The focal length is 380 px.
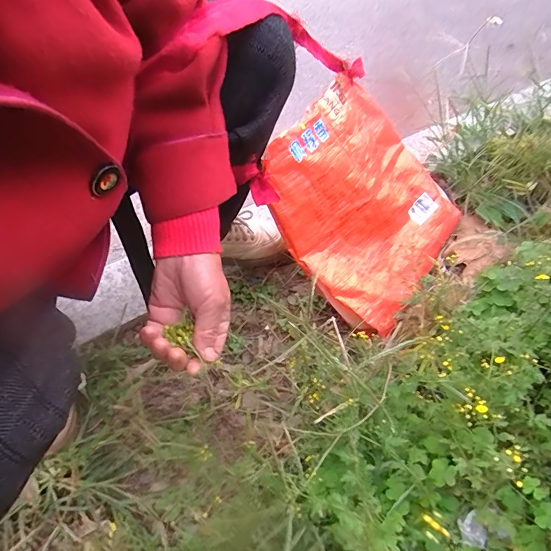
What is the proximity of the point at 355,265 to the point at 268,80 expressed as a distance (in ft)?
1.21

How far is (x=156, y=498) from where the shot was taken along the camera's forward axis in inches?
21.20

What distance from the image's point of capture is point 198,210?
14.39 inches

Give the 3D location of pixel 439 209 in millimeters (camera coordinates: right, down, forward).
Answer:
(318, -129, 719)

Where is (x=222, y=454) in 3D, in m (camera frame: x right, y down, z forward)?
(-0.077, 0.261, 0.565)

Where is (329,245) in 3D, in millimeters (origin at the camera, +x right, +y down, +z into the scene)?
(95, -53, 656)

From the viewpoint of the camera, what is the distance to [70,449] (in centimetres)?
54.8

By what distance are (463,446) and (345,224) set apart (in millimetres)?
375

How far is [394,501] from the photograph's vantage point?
0.44 metres

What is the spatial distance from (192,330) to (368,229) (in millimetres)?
429

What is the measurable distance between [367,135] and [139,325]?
0.54 m

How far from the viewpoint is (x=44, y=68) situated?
0.559ft

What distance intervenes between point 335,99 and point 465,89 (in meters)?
0.46

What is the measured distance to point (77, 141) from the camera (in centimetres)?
21.8

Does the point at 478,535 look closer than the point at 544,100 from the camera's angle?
Yes

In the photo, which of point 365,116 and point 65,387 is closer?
point 65,387

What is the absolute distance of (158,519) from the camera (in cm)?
52.1

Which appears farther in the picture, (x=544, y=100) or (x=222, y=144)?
(x=544, y=100)

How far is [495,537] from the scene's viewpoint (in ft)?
1.47

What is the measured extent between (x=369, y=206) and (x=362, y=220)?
1.09 inches

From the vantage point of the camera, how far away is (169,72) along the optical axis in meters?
0.32

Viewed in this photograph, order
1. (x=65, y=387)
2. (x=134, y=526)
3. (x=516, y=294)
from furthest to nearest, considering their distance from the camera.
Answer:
(x=516, y=294) → (x=134, y=526) → (x=65, y=387)

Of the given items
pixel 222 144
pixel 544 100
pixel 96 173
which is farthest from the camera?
pixel 544 100
